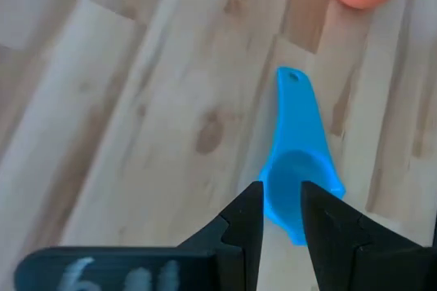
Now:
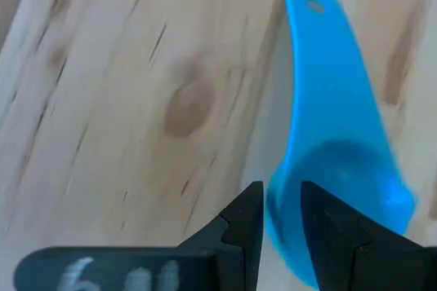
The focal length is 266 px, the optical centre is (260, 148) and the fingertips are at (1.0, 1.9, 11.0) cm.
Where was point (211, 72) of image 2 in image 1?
[223, 117]
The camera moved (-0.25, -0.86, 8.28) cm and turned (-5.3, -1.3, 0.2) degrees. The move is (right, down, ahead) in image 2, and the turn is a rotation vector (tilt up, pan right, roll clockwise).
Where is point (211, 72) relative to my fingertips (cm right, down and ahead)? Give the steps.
In image 1: (223, 117)
Lens distortion: small
With the camera's turn undone = (223, 117) rotated by (5.3, 1.3, -0.2) degrees = (228, 92)
Disparity in y = 92 − 72 = 20 px
Pixels from centre = 92 − 148 = -56 px
Depth = (focal length × move down − pixels from centre × move ahead) / disparity = (266 × (-0.86) − (-56) × 8.28) / 20 = (-228.76 − (-463.68)) / 20 = 234.92 / 20 = 11.7 cm
Right of the camera = (x − centre x) × depth / focal length = (211 − 260) × 11.7 / 266 = -2.2 cm
Down from the camera = (y − centre y) × depth / focal length = (72 − 148) × 11.7 / 266 = -3.3 cm
From the fingertips = (right, down, depth) − fingertips = (-2.2, -3.3, 11.7) − (1.0, 1.9, 11.0) = (-3.2, -5.2, 0.7) cm
Is that point where the fingertips would close? no
